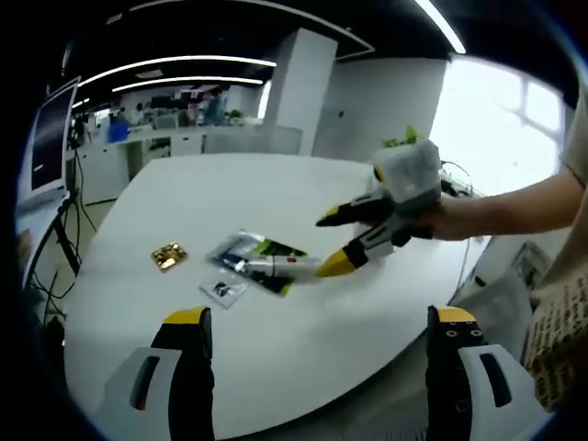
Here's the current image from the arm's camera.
Input: Which is farther away in this picture, the spot at (243, 131) or the spot at (385, 72)?
Output: My answer is the spot at (385, 72).
Input: Camera-to-spot at (401, 135) range?
Output: Close to 2.20m.
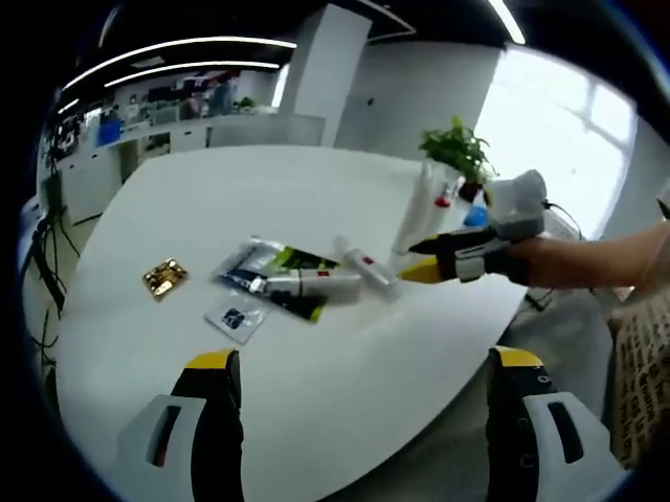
Input: Which is farther away in this picture, the spot at (503, 368) or the spot at (521, 150)?
Output: My answer is the spot at (521, 150).
Input: Camera-to-spot at (465, 107) range?
Output: Close to 1.82m.
